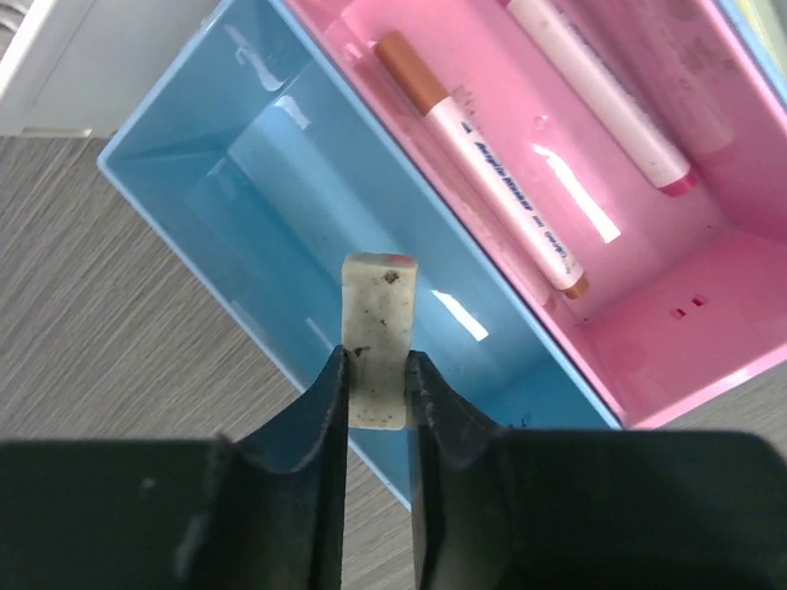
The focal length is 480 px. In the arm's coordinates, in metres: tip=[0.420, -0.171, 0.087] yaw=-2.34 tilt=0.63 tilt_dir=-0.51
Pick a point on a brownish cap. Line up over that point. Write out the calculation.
Brownish cap: at (406, 66)
Going straight down, the gripper lands at: (383, 356)
Error right in the picture ~ -0.002 m
Error up in the picture ~ 0.093 m
Picture right, in the arm's axes = (cos(yaw), sin(yaw)) = (cos(-2.34), sin(-2.34)) = (-0.696, -0.718)
Picture up, in the arm's axes = (-sin(yaw), cos(yaw)) = (0.718, -0.696)
Move = error right * picture right + error up * picture up = -0.002 * (-0.696, -0.718) + 0.093 * (0.718, -0.696) = (0.068, -0.063) m
Goal = tip + move = (0.420, -0.171) + (0.068, -0.063) = (0.488, -0.234) m
Distance to move = sqrt(0.068**2 + (-0.063)**2) = 0.093 m
Lined up before moving (within 0.02 m)? 0.093 >= 0.02, so no
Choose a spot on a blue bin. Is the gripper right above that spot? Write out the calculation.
Blue bin: at (255, 160)
Going straight down, the gripper lands at: (383, 356)
Error right in the picture ~ -0.068 m
Error up in the picture ~ 0.059 m
Picture right, in the arm's axes = (cos(yaw), sin(yaw)) = (cos(-2.34), sin(-2.34)) = (-0.696, -0.718)
Picture up, in the arm's axes = (-sin(yaw), cos(yaw)) = (0.718, -0.696)
Move = error right * picture right + error up * picture up = -0.068 * (-0.696, -0.718) + 0.059 * (0.718, -0.696) = (0.090, 0.008) m
Goal = tip + move = (0.420, -0.171) + (0.090, 0.008) = (0.510, -0.163) m
Distance to move = sqrt(0.090**2 + 0.008**2) = 0.090 m
Lined up (within 0.02 m)? 0.090 >= 0.02, so no
